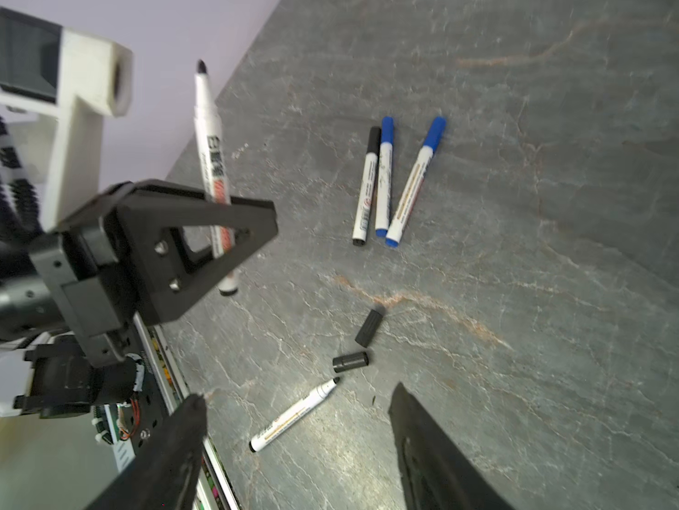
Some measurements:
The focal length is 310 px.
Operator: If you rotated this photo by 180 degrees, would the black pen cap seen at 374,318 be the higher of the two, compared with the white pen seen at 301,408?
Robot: no
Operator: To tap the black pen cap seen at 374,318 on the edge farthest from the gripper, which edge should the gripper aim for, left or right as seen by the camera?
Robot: right
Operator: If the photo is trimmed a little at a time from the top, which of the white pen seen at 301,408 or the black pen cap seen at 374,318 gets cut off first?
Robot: the black pen cap
